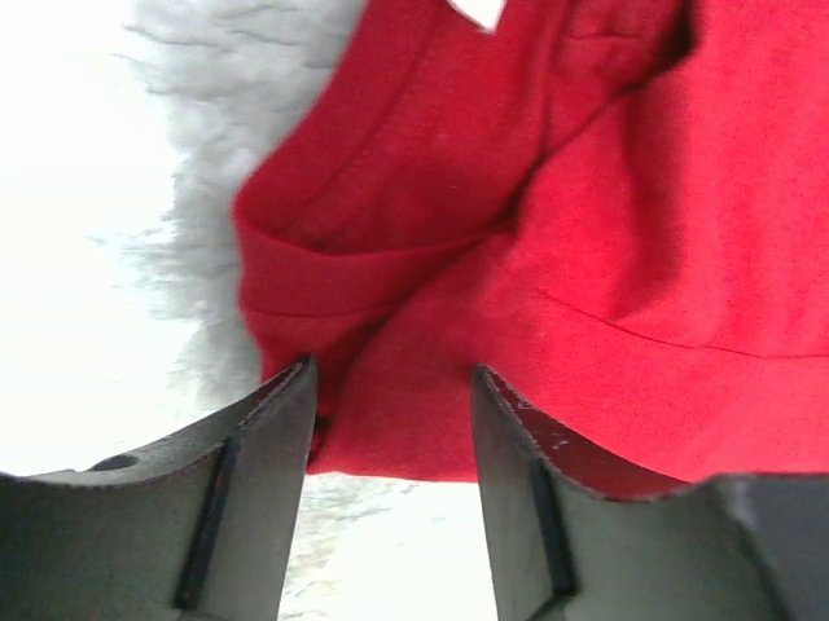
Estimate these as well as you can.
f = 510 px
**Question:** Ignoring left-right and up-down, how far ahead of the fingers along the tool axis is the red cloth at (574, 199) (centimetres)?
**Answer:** 2.7 centimetres

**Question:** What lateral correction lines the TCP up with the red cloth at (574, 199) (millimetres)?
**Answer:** 48 millimetres to the right

